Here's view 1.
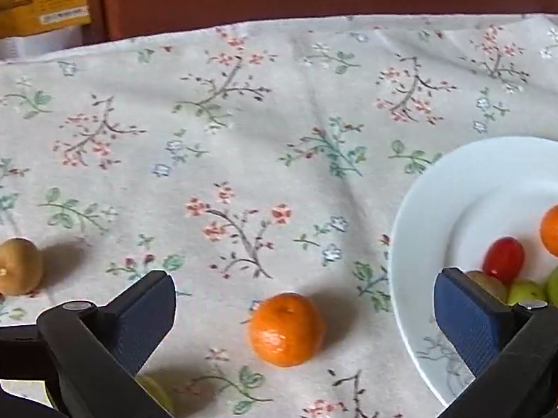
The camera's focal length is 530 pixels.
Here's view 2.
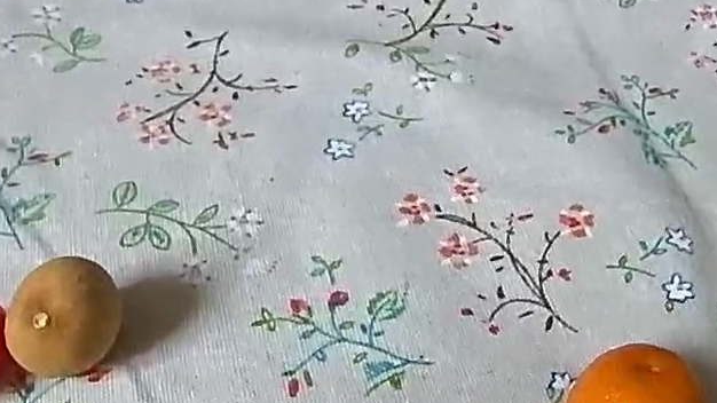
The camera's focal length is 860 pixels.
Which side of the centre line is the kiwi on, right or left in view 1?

Left.

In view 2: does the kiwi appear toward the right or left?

Left.

